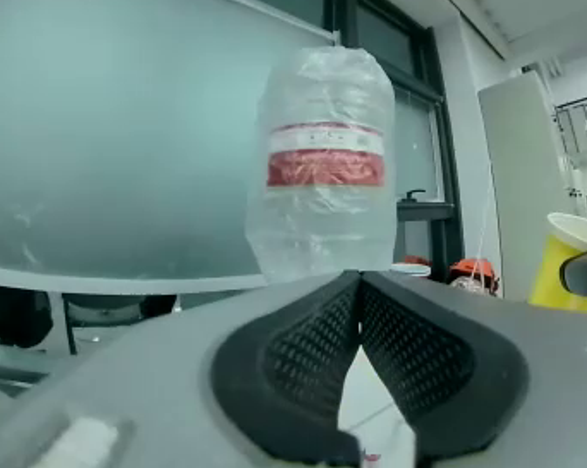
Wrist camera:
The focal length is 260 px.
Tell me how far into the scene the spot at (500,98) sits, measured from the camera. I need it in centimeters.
~112.3 centimeters
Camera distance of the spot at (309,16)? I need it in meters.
~1.115 meters
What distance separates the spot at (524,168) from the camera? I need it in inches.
~42.9 inches
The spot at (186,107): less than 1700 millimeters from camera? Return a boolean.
True
